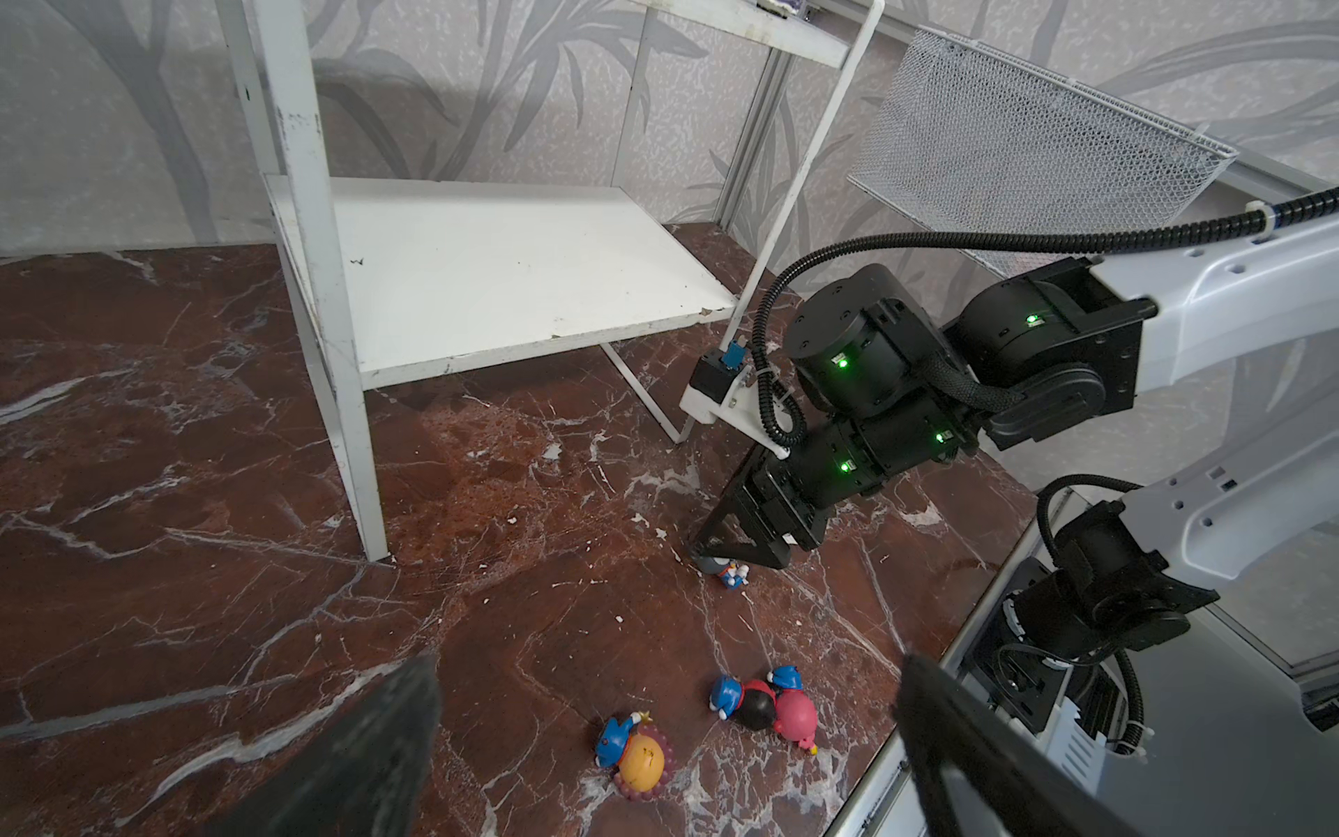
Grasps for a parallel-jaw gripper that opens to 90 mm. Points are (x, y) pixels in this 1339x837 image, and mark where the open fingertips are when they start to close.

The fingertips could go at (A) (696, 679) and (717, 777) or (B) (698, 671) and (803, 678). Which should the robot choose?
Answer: B

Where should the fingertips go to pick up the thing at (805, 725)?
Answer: [[746, 670], [774, 762]]

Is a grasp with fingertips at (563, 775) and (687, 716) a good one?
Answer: Yes

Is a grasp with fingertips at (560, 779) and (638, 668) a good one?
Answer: No

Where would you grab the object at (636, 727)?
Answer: [[601, 706], [665, 802]]

